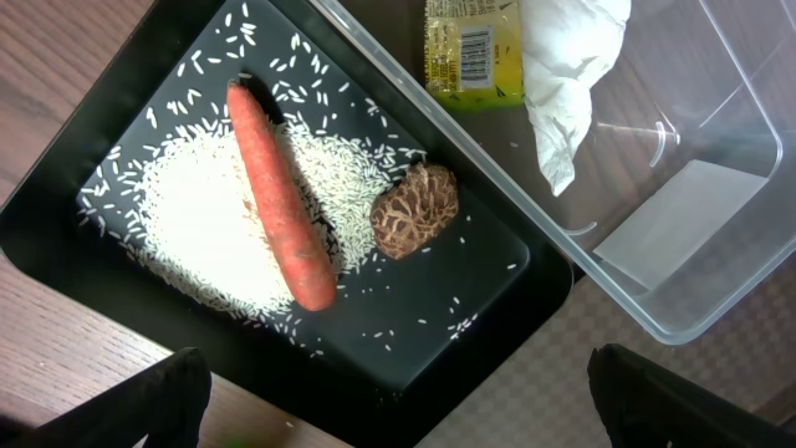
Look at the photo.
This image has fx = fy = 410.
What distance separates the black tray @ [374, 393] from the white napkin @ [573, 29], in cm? Approx. 27.7 cm
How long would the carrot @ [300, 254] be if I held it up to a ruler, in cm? Approx. 13.2 cm
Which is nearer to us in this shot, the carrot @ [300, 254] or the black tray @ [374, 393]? The carrot
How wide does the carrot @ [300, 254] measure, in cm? Approx. 2.3 cm
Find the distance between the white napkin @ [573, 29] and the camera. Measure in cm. Approx. 21.7 cm
